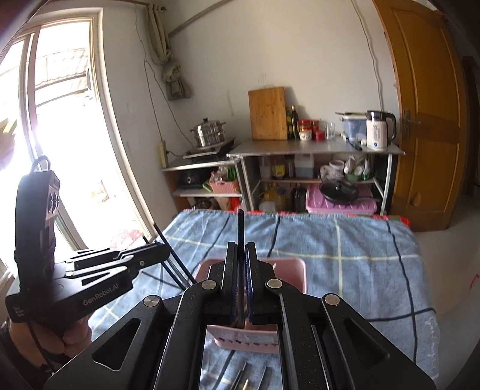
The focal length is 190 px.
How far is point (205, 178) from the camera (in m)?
1.546
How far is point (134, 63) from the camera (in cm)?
101.6
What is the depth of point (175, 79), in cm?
139.7
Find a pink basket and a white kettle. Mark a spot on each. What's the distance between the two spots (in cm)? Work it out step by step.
Pink basket: pixel (220, 187), depth ≈ 139.9 cm
White kettle: pixel (377, 129), depth ≈ 78.4 cm
Gap across the image ≈ 98.8 cm
Depth gap = 139.9 − 78.4 = 61.5 cm
Total distance = √(gap across the image² + depth gap²) = √(98.8² + 61.5²) = 116.4 cm
